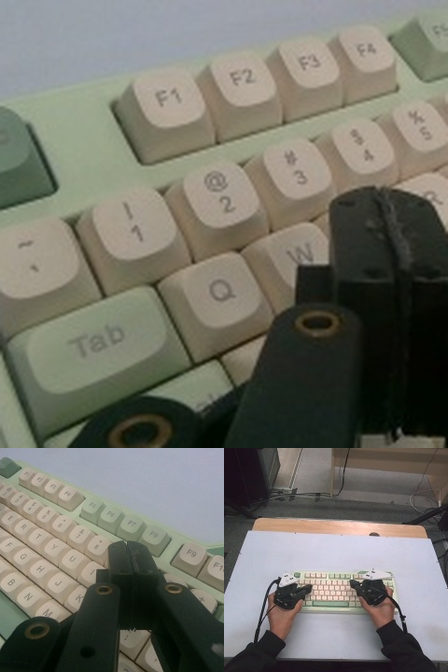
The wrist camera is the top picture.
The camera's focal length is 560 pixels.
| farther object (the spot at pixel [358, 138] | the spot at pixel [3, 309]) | The spot at pixel [358, 138]. |
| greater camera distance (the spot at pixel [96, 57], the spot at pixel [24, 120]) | The spot at pixel [96, 57]. |
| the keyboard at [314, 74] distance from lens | 14.0 cm. |
